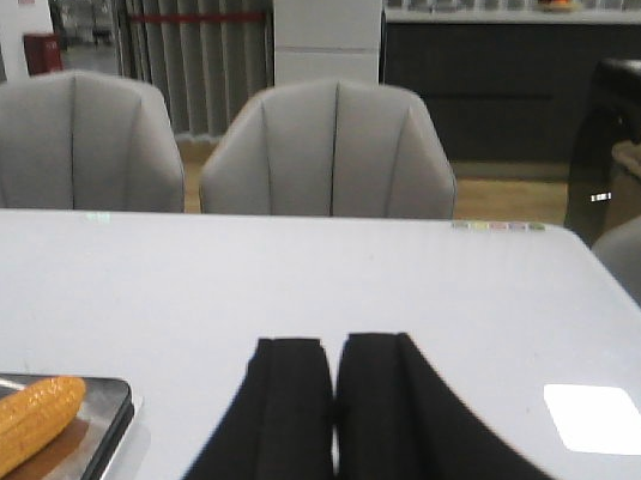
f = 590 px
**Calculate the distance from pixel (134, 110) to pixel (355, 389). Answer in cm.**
115.6cm

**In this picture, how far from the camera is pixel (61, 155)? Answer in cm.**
119.7cm

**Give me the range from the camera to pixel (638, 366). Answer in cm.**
57.0cm

